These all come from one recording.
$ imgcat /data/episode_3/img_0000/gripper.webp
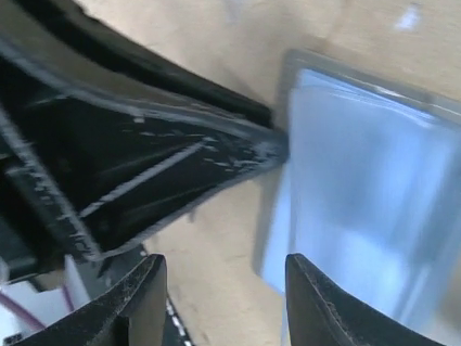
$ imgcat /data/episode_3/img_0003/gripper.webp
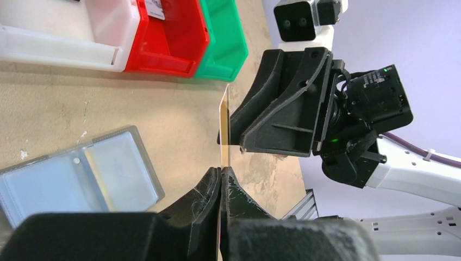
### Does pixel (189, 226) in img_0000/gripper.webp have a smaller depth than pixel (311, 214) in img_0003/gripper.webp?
Yep

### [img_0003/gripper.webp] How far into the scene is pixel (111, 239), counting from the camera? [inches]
1.2

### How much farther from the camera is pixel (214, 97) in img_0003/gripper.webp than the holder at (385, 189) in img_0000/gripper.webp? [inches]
12.3

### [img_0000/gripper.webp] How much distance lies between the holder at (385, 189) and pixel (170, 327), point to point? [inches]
8.1

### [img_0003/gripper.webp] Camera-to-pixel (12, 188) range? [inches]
7.2

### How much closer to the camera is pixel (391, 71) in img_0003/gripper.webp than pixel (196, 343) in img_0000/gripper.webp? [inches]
1.8

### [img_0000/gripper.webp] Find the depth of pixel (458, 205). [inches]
5.2

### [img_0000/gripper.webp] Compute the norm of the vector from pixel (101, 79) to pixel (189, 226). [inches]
5.7

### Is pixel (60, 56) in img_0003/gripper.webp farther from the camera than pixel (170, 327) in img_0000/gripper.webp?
Nope

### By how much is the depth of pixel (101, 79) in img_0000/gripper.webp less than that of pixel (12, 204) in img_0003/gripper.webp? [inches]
1.9

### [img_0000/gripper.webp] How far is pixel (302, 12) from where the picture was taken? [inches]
6.9

